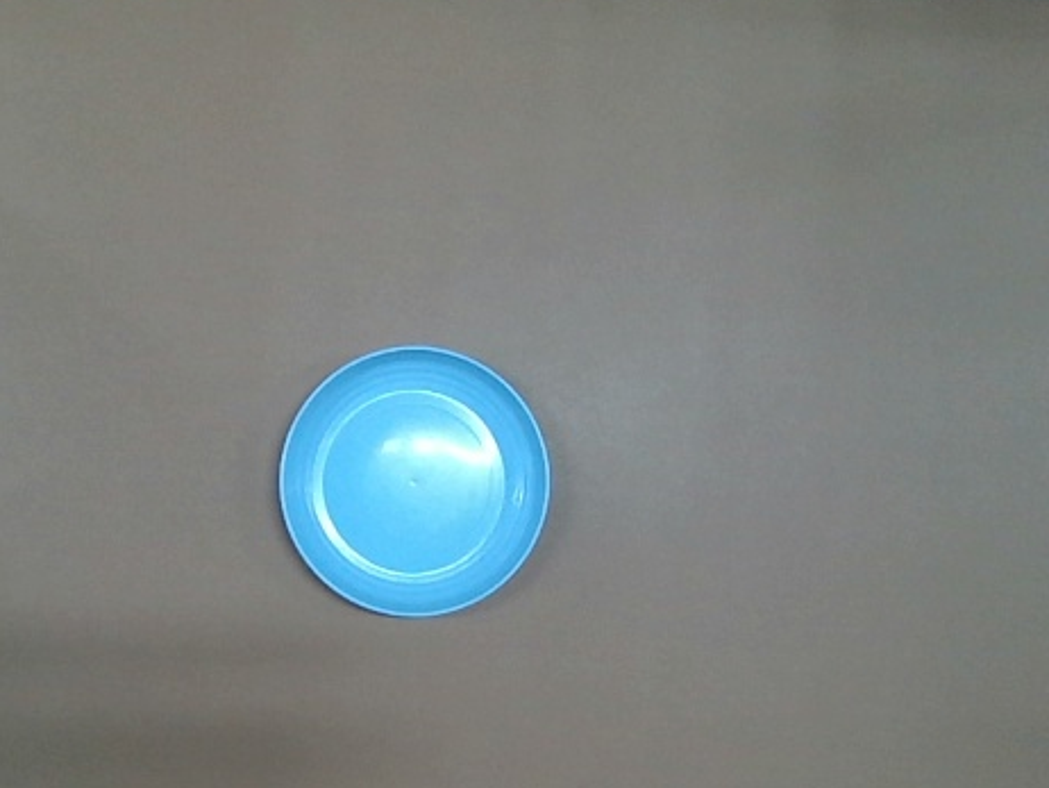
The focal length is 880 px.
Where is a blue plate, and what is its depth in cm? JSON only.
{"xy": [412, 471], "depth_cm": 66.1}
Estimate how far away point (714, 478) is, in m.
0.669
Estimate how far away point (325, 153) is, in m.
0.662
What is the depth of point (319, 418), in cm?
65.0
